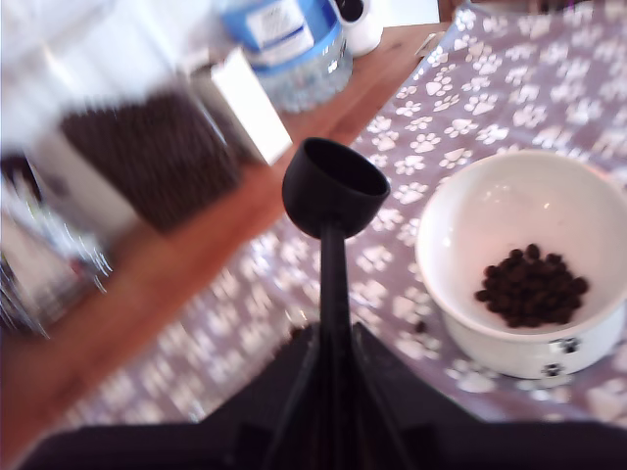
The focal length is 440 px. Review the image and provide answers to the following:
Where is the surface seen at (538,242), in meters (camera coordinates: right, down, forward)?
(0.157, 0.001, 0.320)

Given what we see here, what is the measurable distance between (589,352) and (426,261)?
133 millimetres

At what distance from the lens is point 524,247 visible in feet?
1.065

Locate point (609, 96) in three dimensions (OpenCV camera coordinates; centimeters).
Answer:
(35.2, -17.5, 53.9)

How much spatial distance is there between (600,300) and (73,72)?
57.6 centimetres

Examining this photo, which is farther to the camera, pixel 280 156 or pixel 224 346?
pixel 280 156

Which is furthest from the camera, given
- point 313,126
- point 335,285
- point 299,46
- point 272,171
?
point 299,46

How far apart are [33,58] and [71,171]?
0.452 feet

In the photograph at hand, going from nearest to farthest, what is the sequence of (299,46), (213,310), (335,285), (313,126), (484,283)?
(335,285)
(484,283)
(213,310)
(313,126)
(299,46)

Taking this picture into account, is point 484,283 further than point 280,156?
No

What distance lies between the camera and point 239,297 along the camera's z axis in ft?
1.169

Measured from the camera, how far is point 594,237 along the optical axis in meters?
0.294

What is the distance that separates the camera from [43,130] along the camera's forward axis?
20.35 inches

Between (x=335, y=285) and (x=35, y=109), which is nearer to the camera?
(x=335, y=285)

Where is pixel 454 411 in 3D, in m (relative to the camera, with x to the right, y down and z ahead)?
(0.024, 0.031, 0.081)

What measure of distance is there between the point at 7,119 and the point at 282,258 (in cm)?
35.4

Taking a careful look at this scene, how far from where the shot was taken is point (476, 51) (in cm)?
62.2

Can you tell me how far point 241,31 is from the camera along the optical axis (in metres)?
0.545

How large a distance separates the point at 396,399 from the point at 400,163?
0.406m

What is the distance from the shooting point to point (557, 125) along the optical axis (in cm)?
50.5

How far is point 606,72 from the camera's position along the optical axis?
1.875 ft

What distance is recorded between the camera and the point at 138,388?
0.307 m

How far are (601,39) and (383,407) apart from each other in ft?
2.423
